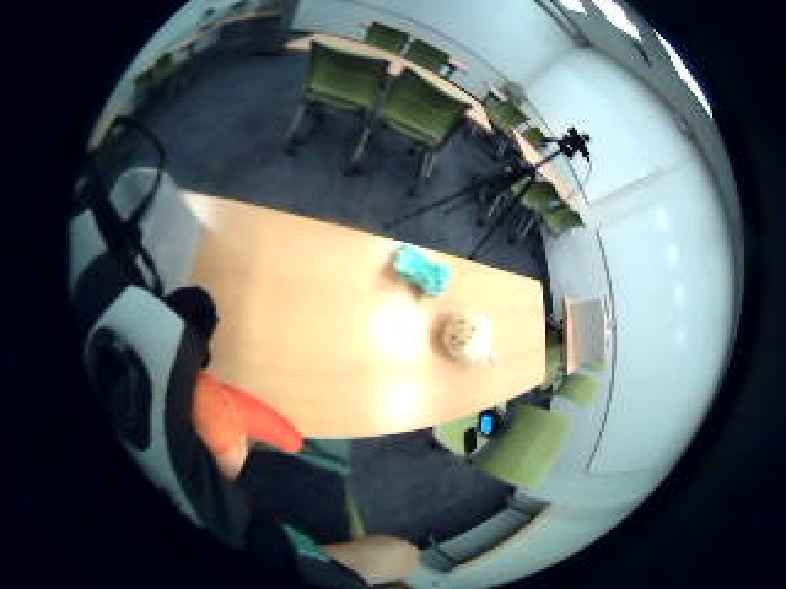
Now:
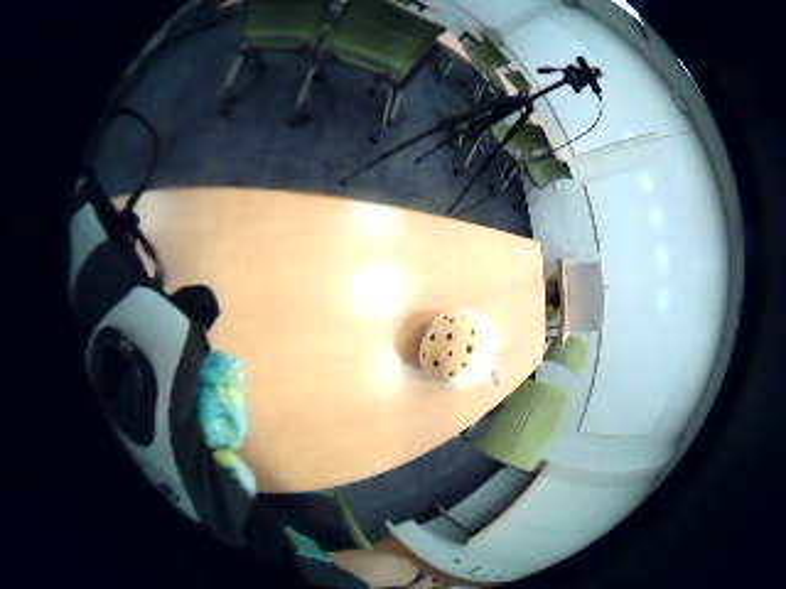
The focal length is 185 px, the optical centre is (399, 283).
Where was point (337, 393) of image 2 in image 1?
[390, 352]
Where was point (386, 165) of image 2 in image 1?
[422, 216]
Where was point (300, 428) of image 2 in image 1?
[363, 371]
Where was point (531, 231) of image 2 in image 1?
[548, 276]
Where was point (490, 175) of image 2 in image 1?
[508, 226]
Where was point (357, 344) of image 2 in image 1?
[406, 324]
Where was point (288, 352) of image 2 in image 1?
[370, 320]
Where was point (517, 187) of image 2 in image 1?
[536, 237]
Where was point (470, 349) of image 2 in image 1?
[469, 329]
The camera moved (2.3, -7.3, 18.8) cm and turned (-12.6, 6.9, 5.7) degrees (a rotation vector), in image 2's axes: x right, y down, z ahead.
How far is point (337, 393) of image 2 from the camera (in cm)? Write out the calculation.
In image 1: (390, 352)
Lens distortion: too large to triangulate
Depth by eye ≈ 20.0 cm
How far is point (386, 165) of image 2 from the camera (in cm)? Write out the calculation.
In image 1: (422, 216)
Lens distortion: too large to triangulate
Depth by eye ≈ 97.4 cm
